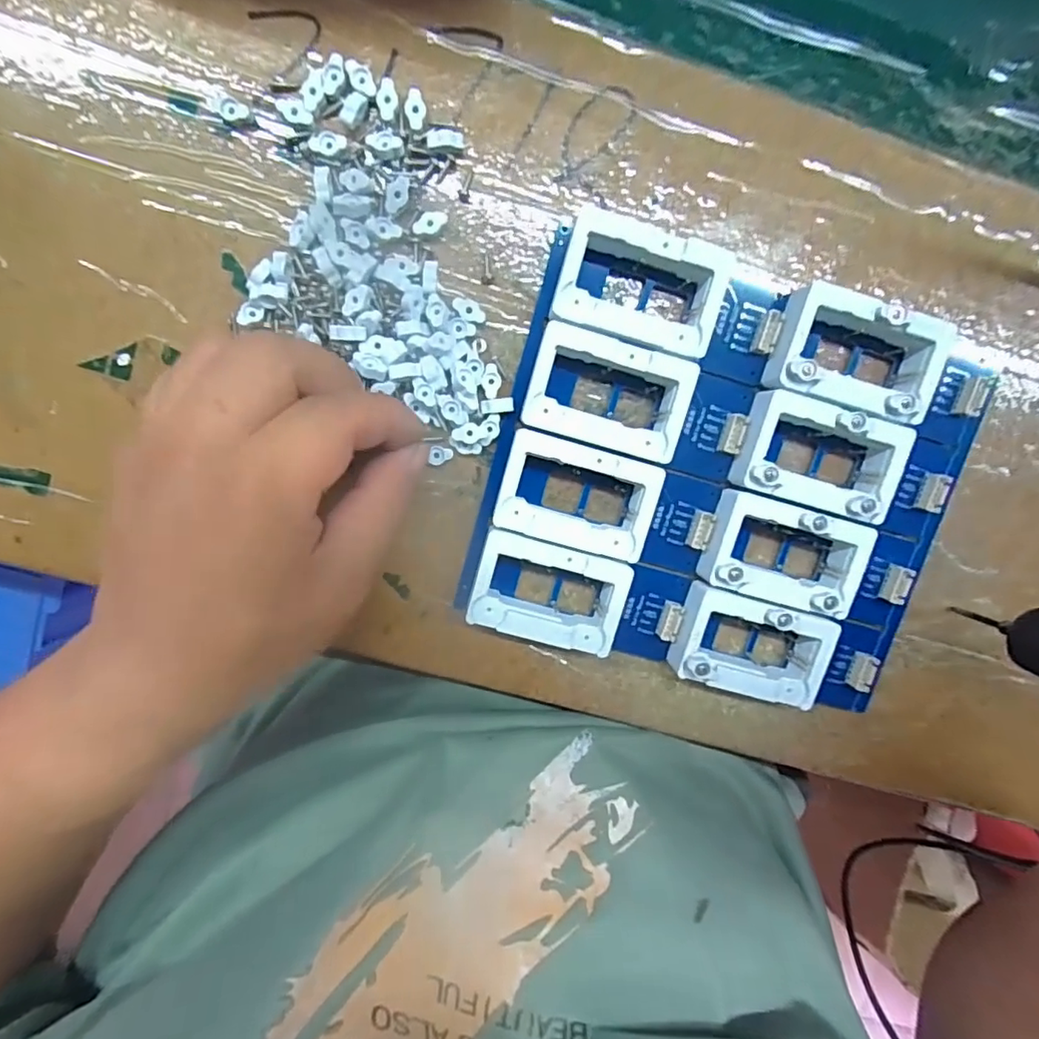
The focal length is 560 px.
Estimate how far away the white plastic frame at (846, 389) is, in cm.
21.9
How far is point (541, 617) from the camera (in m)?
0.223
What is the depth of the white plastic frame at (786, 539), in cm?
23.1
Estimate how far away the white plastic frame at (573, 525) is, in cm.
22.5
